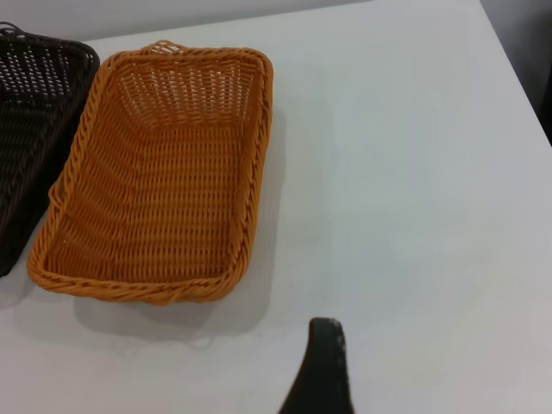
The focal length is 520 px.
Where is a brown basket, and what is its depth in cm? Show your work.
Location: (155, 199)
Endpoints: (68, 158), (260, 187)
Size in the image = √((260 - 68)² + (187 - 158)²) = 194 px
True size ≈ 19.6 cm
Distance = focal length · true size / size in the image = 520 · 19.6 / 194 = 52.5 cm
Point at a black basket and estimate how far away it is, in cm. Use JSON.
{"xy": [34, 112], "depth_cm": 67.2}
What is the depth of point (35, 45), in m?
0.646
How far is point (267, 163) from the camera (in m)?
0.592
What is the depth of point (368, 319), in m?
0.482
